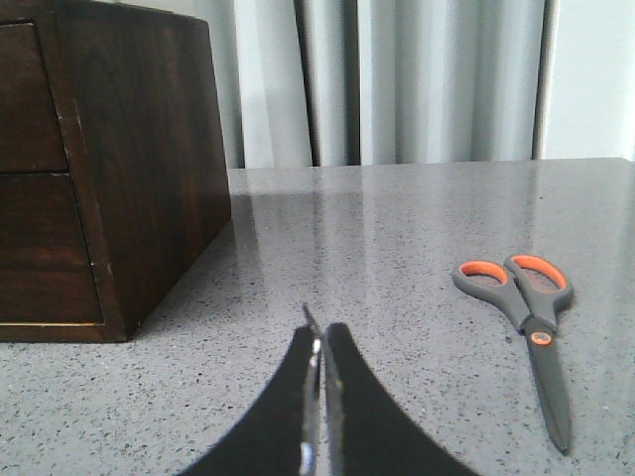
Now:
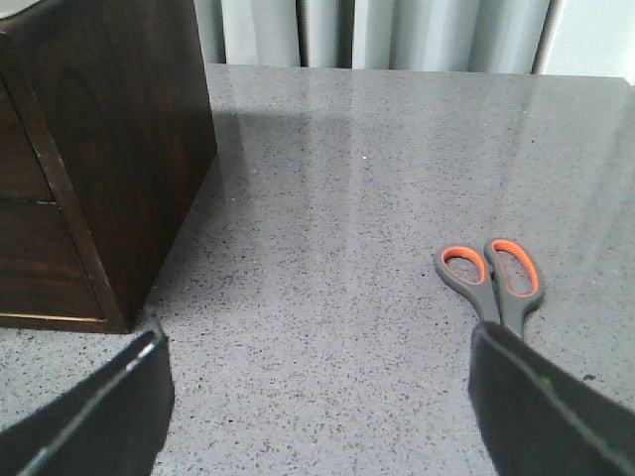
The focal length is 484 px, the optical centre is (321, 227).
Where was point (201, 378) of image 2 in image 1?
[200, 373]
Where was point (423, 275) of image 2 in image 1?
[441, 288]
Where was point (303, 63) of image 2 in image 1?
[315, 165]
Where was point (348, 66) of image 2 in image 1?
[357, 164]
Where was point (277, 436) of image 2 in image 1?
hidden
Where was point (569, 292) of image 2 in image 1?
[602, 294]
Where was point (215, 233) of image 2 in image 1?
[225, 269]
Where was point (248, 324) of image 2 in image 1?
[254, 331]
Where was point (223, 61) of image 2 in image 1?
[242, 167]
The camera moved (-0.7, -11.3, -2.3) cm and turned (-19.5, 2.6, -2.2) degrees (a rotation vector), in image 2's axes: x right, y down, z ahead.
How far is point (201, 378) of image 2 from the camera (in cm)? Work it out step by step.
In image 1: (200, 373)
Lens distortion: small
With the camera's turn undone = (200, 373) rotated by (19.5, -2.6, 2.2) degrees = (179, 200)
Disparity in y = 200 - 378 = -178 px
Pixels from centre = 200 - 227 = -27 px
Depth = (focal length * move down - pixels from centre * move ahead) / disparity = (484 * (-11.3) - (-27) * (-2.3)) / (-178) = (-5469.2 - 62.1) / (-178) = -5531.3 / (-178) = 31.1 cm
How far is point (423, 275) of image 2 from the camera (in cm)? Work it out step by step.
In image 1: (441, 288)
Lens distortion: small
With the camera's turn undone = (441, 288) rotated by (19.5, -2.6, 2.2) degrees = (420, 126)
Disparity in y = 126 - 275 = -149 px
Pixels from centre = 126 - 227 = -101 px
Depth = (focal length * move down - pixels from centre * move ahead) / disparity = (484 * (-11.3) - (-101) * (-2.3)) / (-149) = (-5469.2 - 232.3) / (-149) = -5701.5 / (-149) = 38.3 cm
